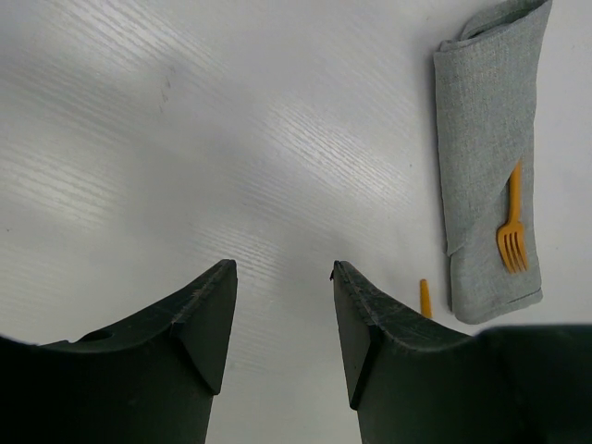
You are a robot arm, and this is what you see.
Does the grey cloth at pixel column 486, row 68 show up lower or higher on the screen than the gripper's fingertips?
The grey cloth at pixel column 486, row 68 is higher in the picture.
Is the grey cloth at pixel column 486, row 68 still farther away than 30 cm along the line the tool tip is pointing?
No.
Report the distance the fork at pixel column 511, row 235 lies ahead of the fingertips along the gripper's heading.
About 4.6 in along the axis.
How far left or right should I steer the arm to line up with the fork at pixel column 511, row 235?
My estimate is 7.8 in to the right.
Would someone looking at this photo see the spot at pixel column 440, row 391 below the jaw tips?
Yes.
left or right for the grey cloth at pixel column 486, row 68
right
